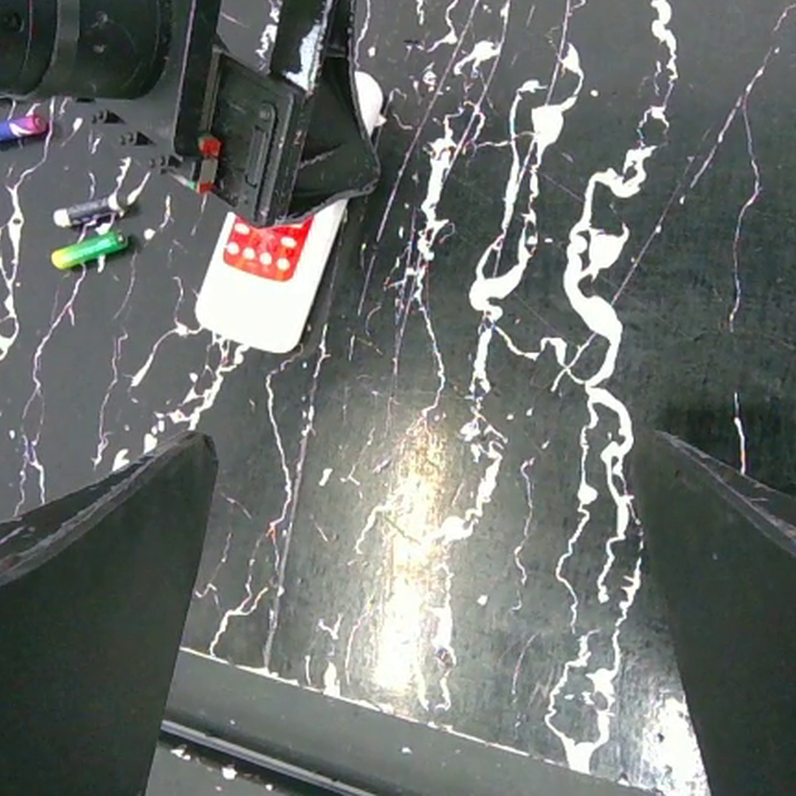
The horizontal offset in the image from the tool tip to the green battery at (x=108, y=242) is 0.166 meters left.
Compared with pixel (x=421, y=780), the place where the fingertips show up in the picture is higher.
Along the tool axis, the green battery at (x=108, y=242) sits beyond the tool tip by 0.207 meters.
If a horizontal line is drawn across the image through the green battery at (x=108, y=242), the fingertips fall below it.
